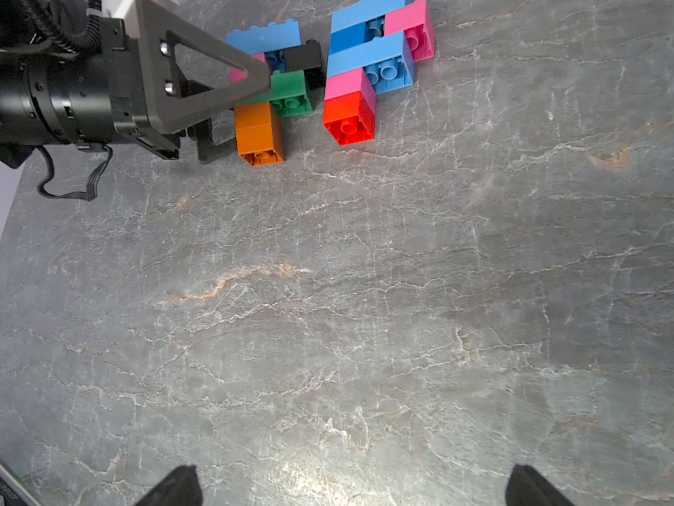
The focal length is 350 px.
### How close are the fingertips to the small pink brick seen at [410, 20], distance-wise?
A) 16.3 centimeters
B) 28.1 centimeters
B

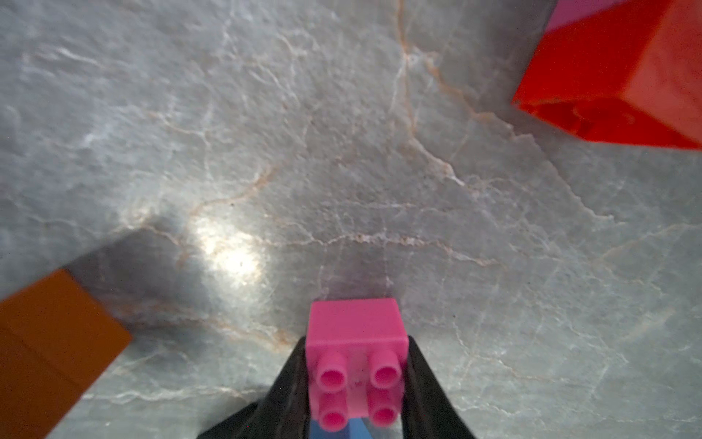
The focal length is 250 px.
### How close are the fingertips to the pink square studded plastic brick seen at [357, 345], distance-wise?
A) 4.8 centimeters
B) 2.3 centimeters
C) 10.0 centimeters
B

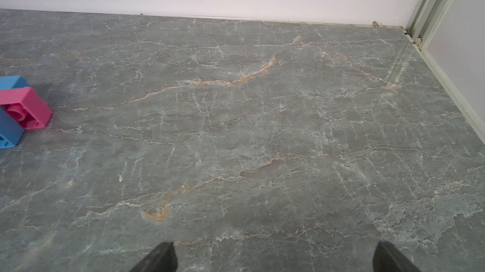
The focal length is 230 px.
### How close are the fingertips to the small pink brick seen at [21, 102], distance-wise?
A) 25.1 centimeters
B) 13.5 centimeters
A

